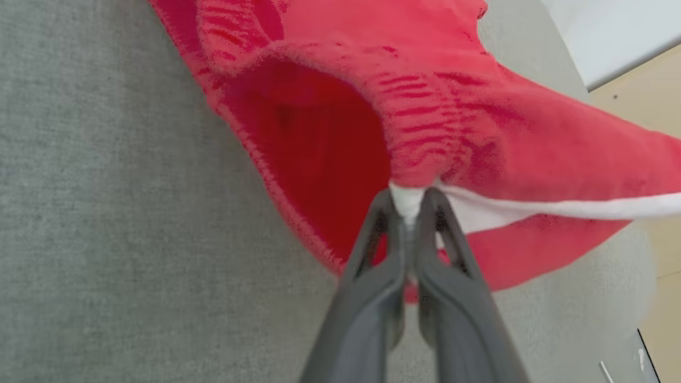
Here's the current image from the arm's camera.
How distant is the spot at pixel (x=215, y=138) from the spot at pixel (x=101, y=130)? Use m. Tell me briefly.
From the spot at pixel (x=101, y=130) to the spot at pixel (x=215, y=138) it is 0.040 m.
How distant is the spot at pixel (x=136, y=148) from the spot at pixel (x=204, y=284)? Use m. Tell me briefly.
From the spot at pixel (x=204, y=284) to the spot at pixel (x=136, y=148) it is 0.051 m.
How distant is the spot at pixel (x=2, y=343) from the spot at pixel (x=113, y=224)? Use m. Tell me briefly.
From the spot at pixel (x=113, y=224) to the spot at pixel (x=2, y=343) it is 0.041 m.
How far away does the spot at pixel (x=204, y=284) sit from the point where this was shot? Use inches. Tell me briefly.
From the viewpoint of this photo, the spot at pixel (x=204, y=284) is 6.8 in away.
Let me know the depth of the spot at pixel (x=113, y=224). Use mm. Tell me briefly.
The spot at pixel (x=113, y=224) has a depth from the camera of 160 mm.
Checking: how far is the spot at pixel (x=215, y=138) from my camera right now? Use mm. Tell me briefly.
From the viewpoint of this photo, the spot at pixel (x=215, y=138) is 192 mm away.
